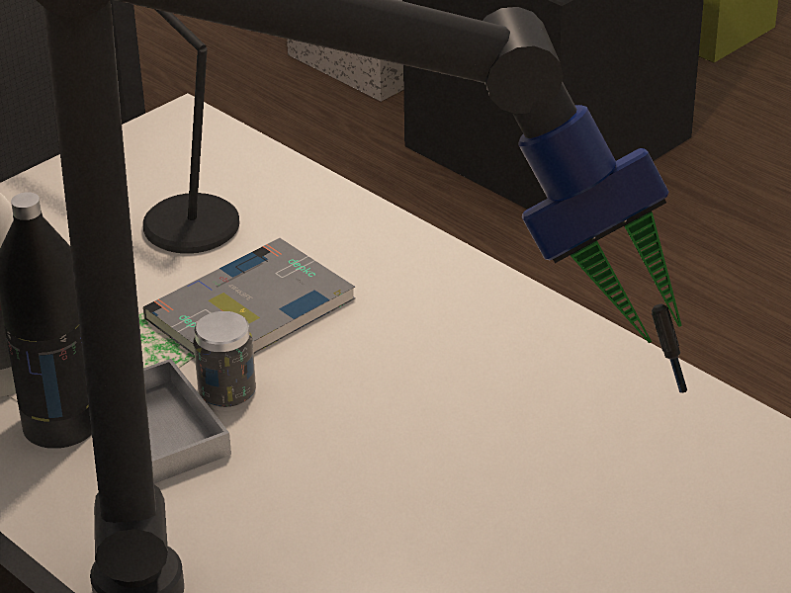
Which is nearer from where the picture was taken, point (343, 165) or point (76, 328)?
point (76, 328)

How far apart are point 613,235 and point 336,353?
4.481 ft

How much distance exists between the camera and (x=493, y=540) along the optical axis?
2.037 meters

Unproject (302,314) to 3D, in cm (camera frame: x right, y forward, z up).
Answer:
(-11.5, 233.3, -2.3)

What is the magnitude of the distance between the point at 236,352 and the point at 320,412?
4.88 inches

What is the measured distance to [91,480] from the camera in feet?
6.971

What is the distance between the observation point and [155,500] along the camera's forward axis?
6.334 feet

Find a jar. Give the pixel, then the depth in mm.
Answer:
[224, 359], 2176 mm

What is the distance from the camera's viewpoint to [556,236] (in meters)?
1.831

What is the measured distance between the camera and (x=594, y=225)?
72.01 inches

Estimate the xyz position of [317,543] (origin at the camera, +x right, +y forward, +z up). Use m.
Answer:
(-0.083, 2.038, -0.265)

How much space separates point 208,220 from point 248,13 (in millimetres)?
911

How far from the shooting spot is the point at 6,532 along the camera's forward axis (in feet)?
6.757

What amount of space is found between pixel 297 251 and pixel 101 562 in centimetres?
65.7

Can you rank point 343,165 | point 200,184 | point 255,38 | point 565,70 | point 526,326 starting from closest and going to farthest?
point 526,326, point 200,184, point 565,70, point 343,165, point 255,38

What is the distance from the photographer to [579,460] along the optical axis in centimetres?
213.9

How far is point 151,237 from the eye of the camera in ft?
8.161

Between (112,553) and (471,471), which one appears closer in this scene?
(112,553)

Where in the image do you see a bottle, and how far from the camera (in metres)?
[43,328], 2.066 metres
